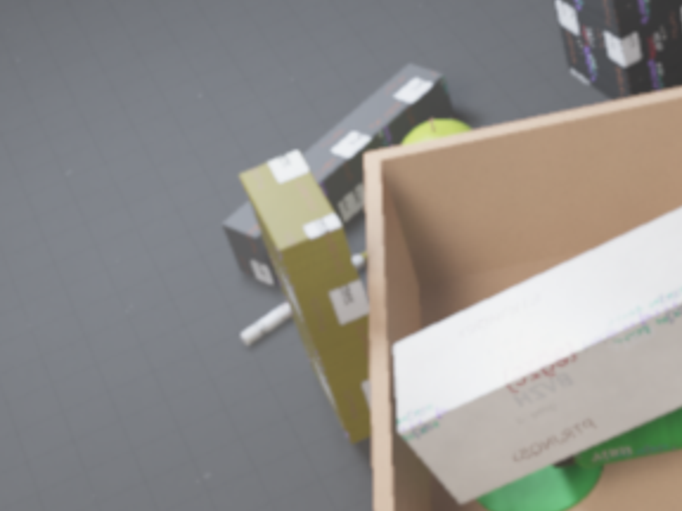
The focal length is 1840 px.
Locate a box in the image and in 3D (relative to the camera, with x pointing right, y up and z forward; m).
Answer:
(581, 353), at (0.134, -0.055, 1.021)

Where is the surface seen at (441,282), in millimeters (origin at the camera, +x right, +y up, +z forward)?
(73, -20, 1346)

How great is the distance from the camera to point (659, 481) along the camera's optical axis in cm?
114.4

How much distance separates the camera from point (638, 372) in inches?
40.57

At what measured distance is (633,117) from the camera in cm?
125.7

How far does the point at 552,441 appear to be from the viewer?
3.488 feet

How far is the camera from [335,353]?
119.8 centimetres

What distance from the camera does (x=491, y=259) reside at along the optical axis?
4.383ft

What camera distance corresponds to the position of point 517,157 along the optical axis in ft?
4.194

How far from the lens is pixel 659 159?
50.39 inches
